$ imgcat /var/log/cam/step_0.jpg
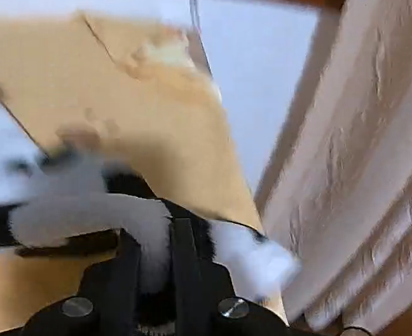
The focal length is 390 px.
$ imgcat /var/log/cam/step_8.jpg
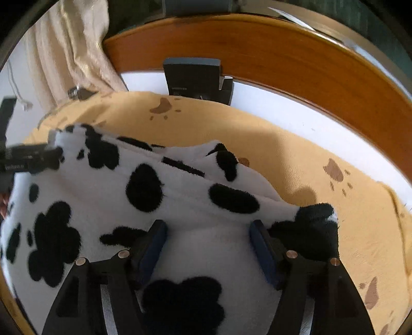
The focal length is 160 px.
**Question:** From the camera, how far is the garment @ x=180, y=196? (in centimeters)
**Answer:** 12.1 centimeters

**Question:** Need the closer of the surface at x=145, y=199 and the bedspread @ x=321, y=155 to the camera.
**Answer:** the surface at x=145, y=199

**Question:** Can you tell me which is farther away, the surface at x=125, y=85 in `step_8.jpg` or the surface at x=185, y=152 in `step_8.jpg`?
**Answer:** the surface at x=125, y=85 in `step_8.jpg`

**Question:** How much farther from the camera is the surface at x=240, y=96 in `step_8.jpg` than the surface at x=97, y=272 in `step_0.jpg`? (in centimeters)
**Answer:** 14.0 centimeters

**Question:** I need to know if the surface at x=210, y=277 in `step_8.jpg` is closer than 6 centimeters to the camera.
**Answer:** nope

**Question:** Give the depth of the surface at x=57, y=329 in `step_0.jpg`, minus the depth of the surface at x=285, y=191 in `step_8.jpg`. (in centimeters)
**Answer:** -8.3 centimeters

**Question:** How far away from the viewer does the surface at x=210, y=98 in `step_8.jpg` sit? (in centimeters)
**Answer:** 24.9 centimeters

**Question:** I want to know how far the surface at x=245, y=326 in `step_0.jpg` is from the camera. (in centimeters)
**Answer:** 7.5 centimeters

